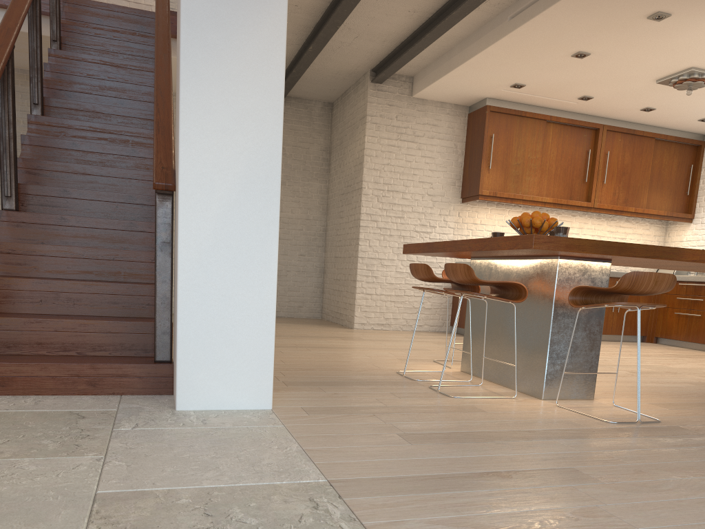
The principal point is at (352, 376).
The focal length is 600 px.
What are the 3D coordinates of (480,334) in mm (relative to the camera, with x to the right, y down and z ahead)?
(907, -297, 4242)

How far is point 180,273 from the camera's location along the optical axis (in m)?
2.66

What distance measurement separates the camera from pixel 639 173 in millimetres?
7870

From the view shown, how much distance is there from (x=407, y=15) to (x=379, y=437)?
4.68 meters

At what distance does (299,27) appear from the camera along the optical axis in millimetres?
5919

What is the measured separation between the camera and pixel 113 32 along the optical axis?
226 inches

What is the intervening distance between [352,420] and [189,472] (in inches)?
39.0

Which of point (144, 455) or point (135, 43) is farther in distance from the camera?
point (135, 43)

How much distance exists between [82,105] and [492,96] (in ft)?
14.9

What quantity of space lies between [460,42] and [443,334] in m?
3.22

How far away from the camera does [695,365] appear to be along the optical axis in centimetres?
585

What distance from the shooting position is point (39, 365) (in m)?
2.87

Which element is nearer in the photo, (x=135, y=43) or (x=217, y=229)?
(x=217, y=229)

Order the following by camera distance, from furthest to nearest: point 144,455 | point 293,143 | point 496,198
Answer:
point 293,143 → point 496,198 → point 144,455

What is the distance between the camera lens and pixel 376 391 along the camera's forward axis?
3.52 meters

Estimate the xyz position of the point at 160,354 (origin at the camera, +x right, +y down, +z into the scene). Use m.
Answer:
(-0.99, -0.11, 3.09)

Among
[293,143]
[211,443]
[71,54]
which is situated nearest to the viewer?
[211,443]

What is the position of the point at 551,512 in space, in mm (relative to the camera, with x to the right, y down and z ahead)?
(596, 406, 1796)

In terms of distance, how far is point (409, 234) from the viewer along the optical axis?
749 centimetres

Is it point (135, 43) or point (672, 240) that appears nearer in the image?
point (135, 43)

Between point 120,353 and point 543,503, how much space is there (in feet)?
7.66

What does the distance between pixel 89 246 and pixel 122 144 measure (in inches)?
50.8

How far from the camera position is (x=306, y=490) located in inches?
73.0
